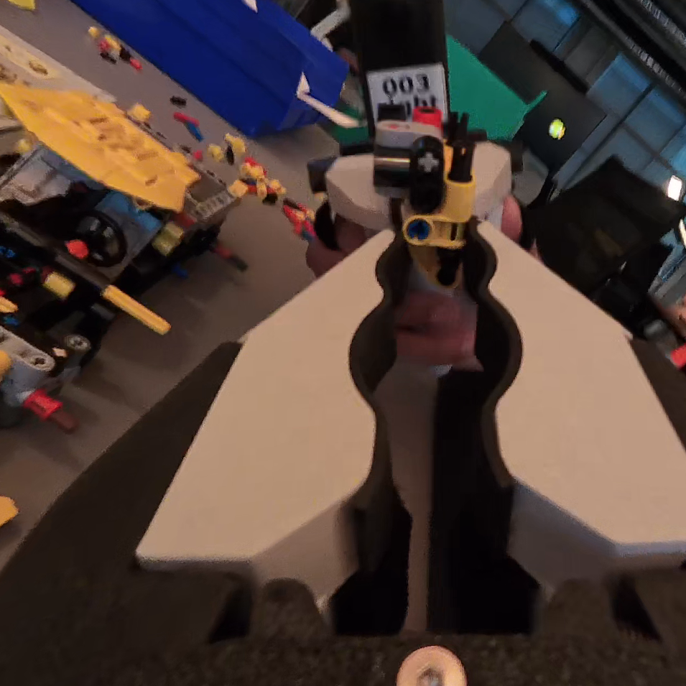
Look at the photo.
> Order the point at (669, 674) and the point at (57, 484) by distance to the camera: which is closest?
point at (669, 674)
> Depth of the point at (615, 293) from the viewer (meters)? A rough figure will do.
3.63
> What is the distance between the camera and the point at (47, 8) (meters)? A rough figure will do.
0.50
